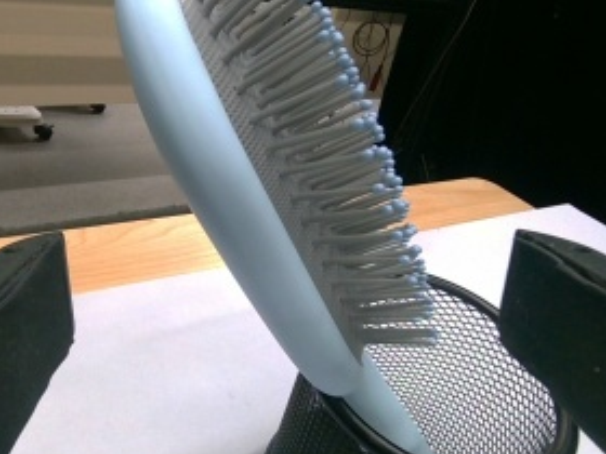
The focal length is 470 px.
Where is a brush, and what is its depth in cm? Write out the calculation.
Pixel: (258, 111)
Edges: (214, 241), (391, 166)
Size in the image = sqrt((391 - 214)^2 + (241 - 166)^2) = 192 px
Actual size: about 4.0 cm
Distance from the camera = focal length * actual size / size in the image = 470 * 4.0 / 192 = 9.8 cm
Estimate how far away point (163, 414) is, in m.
0.233
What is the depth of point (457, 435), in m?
0.182
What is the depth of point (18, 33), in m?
1.121
